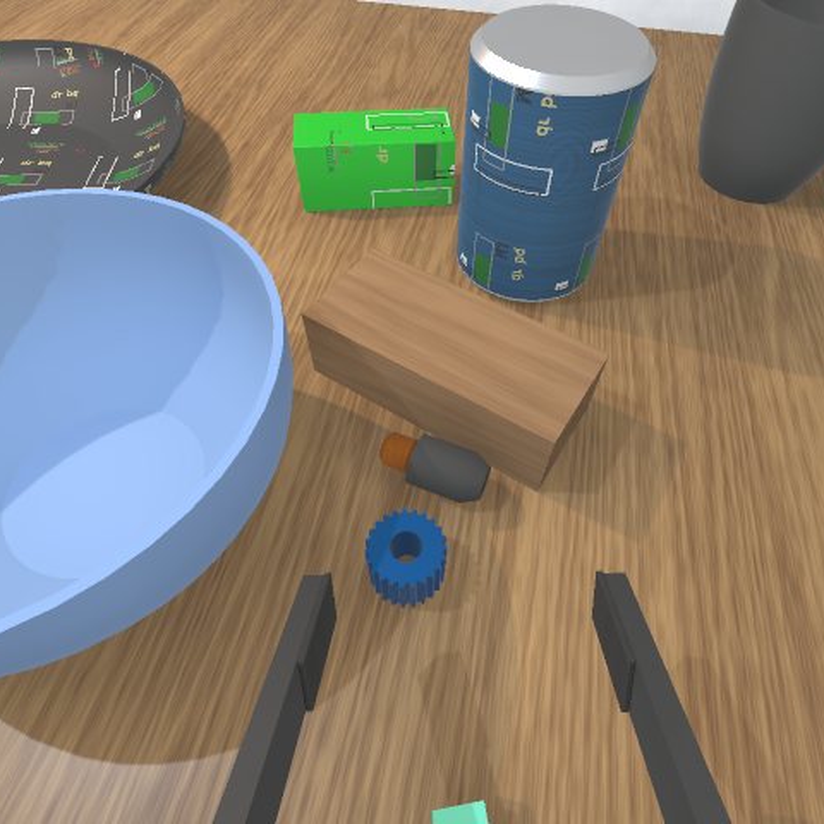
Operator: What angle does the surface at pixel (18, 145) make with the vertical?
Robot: 90°.
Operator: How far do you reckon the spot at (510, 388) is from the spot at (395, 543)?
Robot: 7.1 centimetres.
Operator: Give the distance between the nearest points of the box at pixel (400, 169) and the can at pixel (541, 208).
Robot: 2.5 centimetres.
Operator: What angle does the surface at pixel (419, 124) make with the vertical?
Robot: 90°.
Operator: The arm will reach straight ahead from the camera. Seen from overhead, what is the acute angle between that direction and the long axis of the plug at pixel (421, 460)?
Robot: 65°.
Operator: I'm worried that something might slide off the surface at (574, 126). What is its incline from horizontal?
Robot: 90°.
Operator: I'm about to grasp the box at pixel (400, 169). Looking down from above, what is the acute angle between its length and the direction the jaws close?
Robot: 7°.
